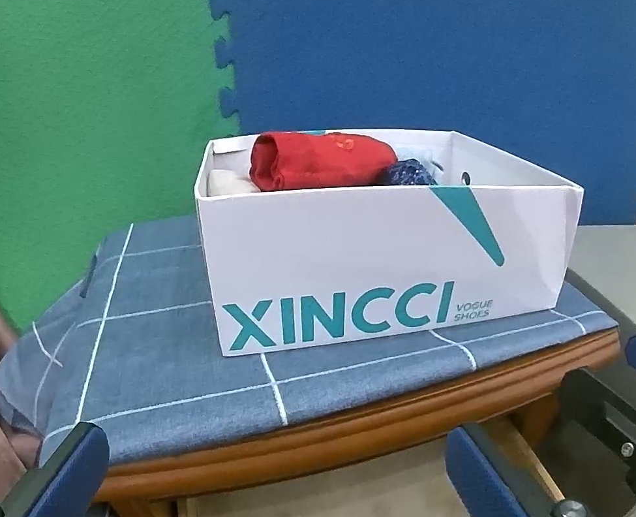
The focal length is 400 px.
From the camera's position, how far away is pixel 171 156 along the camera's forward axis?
0.560 metres

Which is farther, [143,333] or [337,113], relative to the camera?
[337,113]

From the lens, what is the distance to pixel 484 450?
0.087 meters

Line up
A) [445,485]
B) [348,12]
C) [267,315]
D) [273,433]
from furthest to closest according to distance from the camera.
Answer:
[348,12], [445,485], [267,315], [273,433]

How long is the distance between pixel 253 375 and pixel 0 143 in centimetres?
57.4

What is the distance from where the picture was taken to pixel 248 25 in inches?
19.53

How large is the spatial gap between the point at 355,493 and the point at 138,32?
659 mm

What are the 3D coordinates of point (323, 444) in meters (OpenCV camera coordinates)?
(0.005, 0.109, 0.220)

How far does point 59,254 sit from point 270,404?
53.6 centimetres

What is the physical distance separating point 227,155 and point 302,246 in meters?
0.227

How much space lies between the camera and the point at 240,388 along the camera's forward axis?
9.10 inches

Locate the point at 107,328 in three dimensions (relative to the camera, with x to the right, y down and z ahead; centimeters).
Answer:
(-17.7, 5.6, 30.3)

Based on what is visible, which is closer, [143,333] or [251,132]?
[143,333]

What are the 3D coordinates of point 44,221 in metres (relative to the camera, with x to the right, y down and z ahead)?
(-0.437, -0.073, 0.540)

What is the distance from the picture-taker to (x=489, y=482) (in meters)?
0.077

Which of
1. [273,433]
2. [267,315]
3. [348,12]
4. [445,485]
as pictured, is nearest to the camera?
[273,433]

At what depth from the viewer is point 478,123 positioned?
2.065 ft

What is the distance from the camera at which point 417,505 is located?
1.240 ft

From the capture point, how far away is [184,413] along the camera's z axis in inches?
8.21

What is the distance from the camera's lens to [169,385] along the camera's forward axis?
239 mm

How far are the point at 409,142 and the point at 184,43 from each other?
13.28 inches

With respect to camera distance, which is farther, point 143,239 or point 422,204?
point 143,239

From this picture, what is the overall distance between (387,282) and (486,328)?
0.095 meters
